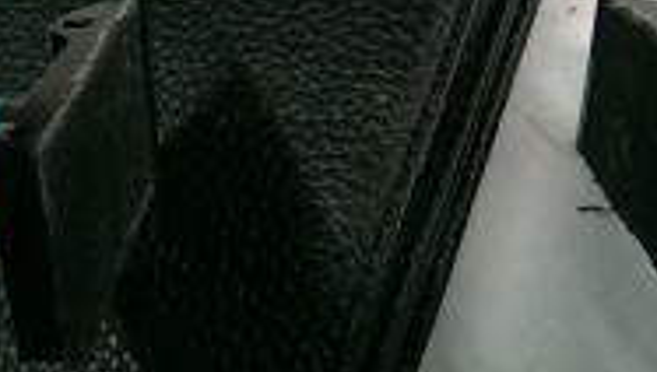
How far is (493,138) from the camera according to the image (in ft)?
0.36

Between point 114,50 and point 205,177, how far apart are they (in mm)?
21

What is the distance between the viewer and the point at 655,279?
9.8 centimetres

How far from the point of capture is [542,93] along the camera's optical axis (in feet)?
0.36

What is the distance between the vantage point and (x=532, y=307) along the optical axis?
0.332 ft

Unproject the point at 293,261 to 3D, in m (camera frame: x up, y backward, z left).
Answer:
(-0.009, -0.095, 0.004)

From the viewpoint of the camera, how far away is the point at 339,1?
0.10m

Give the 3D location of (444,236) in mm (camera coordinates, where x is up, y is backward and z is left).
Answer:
(-6, -103, -15)

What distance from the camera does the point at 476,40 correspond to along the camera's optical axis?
0.343ft

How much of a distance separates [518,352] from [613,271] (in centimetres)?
1.6

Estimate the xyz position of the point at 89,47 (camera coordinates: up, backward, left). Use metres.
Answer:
(0.015, -0.078, 0.025)

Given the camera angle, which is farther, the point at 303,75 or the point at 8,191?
the point at 303,75

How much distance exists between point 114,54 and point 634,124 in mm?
57

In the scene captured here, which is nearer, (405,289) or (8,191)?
(8,191)

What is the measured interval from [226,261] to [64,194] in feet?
0.09

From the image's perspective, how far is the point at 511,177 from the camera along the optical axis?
10.8cm

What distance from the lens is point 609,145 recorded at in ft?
0.30

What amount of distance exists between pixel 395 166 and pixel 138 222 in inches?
1.29

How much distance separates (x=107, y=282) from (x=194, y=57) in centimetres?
3.6

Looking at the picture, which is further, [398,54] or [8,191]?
[398,54]

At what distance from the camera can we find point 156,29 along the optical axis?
0.11 metres
